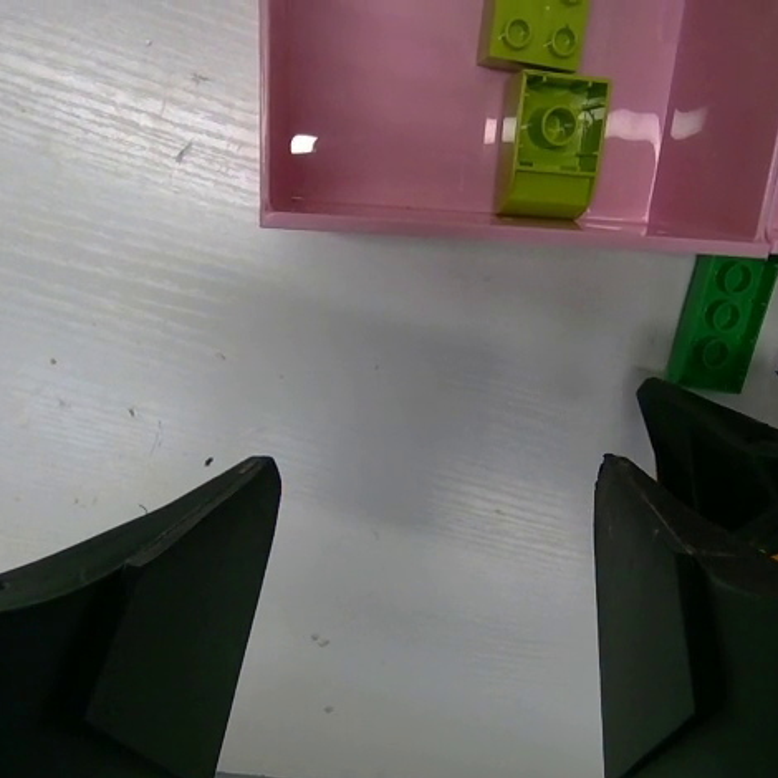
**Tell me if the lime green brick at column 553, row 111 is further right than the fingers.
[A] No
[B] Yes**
[B]

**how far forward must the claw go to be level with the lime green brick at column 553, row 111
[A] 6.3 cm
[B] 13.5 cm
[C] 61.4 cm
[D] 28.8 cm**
[B]

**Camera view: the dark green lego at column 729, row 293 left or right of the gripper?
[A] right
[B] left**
[A]

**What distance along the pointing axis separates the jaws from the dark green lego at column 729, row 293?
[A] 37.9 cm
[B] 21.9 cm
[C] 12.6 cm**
[C]

